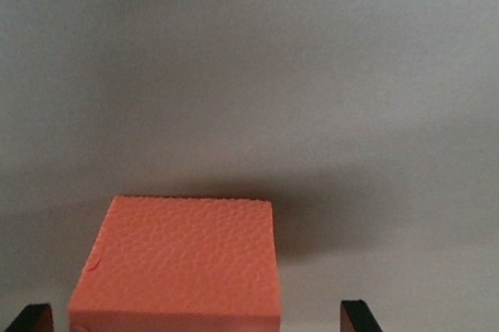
Straight-line range from the fingertips to the orange block: 3 cm.
